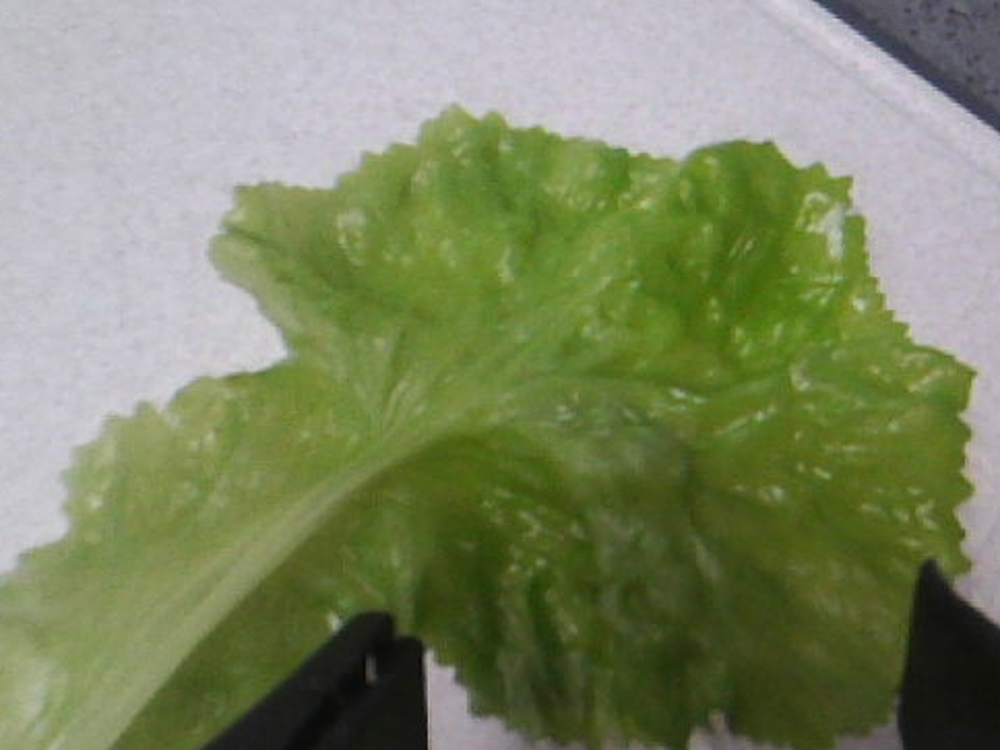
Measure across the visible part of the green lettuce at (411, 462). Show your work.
Real size ≈ 14.2 cm
Opposite edges: (70, 510), (968, 384)
Apparent size = √((968 - 70)² + (510 - 384)²) = 907 px
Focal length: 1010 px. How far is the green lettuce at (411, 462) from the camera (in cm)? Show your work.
Distance from the camera = focal length × real size / apparent size = 1010 × 14.2 / 907 = 15.8 cm
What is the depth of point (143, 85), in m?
0.188
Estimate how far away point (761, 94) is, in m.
0.213
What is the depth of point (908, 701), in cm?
11.5
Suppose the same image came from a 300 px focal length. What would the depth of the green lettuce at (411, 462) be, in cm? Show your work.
Distance from the camera = focal length × real size / apparent size = 300 × 14.2 / 907 = 4.7 cm
